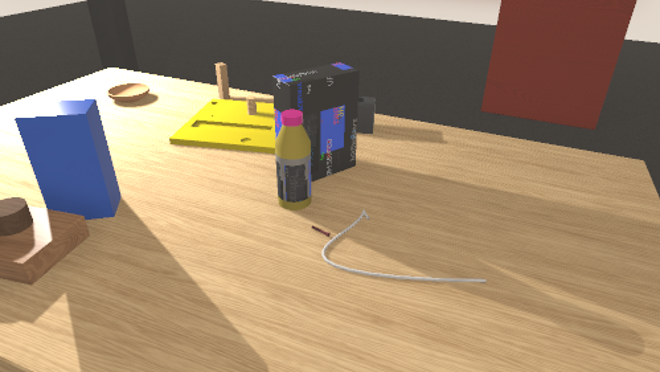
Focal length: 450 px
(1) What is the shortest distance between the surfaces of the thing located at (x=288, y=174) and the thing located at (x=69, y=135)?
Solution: 23 cm
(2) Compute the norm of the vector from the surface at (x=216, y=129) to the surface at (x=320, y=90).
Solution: 30 cm
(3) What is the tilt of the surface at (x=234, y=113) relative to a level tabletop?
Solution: 0 deg
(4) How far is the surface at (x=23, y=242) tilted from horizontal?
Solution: 0 deg
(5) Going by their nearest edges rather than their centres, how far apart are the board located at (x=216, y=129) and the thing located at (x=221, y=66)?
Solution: 2 cm
